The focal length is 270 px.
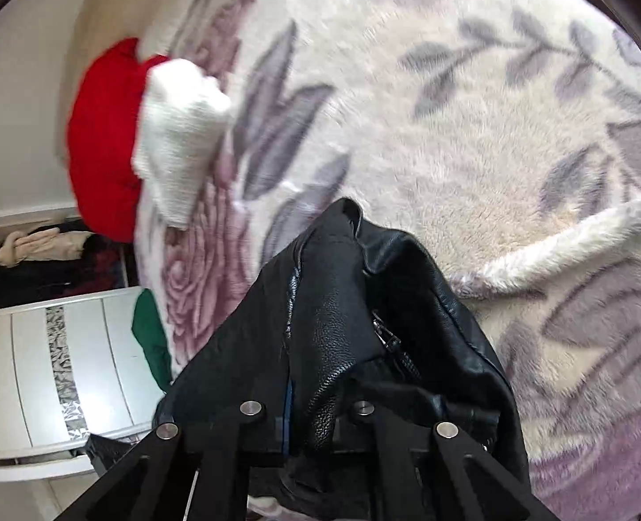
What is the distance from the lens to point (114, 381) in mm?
1236

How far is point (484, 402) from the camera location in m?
0.10

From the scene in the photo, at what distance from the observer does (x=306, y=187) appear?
10.84 inches

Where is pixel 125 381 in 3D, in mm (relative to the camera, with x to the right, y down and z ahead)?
(-1255, 755, 1284)

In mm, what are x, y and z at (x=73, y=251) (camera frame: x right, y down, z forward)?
(-1788, -118, 1367)

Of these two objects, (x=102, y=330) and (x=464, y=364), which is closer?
(x=464, y=364)

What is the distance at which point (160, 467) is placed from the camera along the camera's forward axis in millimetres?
45

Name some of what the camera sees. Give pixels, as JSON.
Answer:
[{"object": "jacket", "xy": [352, 302]}, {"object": "white cabinet", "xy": [42, 363]}]

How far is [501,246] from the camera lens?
156 millimetres

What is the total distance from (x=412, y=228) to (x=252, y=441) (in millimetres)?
183

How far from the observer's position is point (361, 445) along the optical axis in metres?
0.07

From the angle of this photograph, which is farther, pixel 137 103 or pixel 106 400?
pixel 106 400

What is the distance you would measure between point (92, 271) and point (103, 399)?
0.97 m

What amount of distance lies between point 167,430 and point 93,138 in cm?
119.6

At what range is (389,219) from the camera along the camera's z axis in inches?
8.55

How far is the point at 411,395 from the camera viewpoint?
97 millimetres

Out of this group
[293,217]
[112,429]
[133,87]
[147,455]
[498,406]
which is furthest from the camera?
[112,429]

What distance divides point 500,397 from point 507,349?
0.09 meters
